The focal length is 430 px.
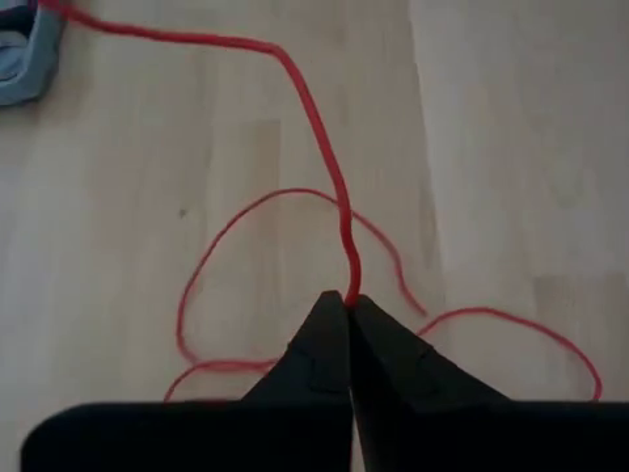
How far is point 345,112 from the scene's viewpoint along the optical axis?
0.259 meters

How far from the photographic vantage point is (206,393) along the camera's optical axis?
21.7cm

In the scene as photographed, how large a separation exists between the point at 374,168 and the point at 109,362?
18.2cm

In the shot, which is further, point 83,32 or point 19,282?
point 83,32

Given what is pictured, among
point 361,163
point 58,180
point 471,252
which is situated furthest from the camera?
point 58,180

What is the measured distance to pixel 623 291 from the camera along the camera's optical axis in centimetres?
20.3

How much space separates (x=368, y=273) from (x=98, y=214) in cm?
17.0

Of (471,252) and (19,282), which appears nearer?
(471,252)

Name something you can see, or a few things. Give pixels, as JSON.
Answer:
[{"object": "cord", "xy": [324, 144]}]

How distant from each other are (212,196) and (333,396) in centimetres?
21.0

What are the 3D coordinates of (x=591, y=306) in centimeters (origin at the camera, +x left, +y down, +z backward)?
(-13.3, 3.4, -20.2)

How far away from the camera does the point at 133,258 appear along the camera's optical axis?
0.248 meters

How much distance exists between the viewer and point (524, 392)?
0.195 m

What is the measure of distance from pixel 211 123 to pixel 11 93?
0.470 ft

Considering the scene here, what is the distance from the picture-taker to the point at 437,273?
21.9 cm

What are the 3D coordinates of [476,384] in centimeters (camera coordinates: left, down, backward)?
(-2.4, 2.2, -6.3)

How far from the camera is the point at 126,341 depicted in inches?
9.14

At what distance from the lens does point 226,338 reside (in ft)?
0.736
